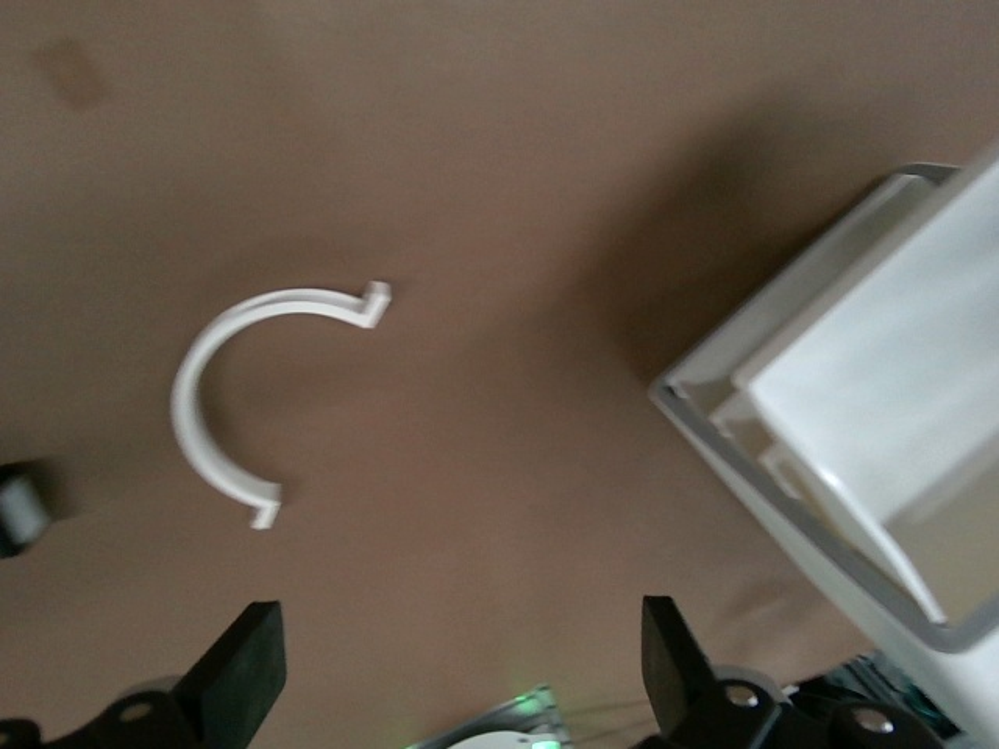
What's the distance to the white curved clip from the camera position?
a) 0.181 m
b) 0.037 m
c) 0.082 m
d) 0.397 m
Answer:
d) 0.397 m
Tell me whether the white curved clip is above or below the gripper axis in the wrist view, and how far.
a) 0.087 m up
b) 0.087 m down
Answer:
a) 0.087 m up
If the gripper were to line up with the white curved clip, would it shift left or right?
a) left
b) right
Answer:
a) left
